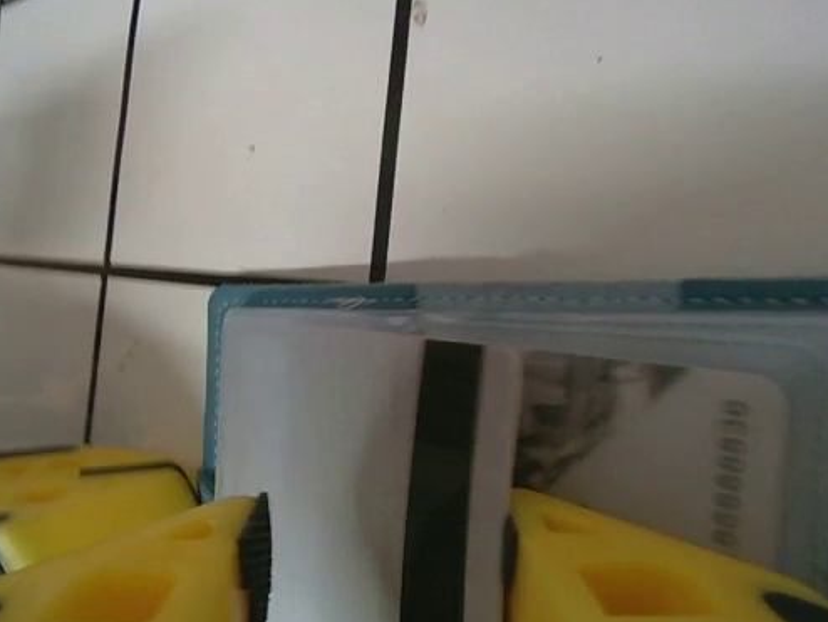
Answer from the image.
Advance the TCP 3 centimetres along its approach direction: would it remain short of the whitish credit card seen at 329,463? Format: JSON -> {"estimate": false}
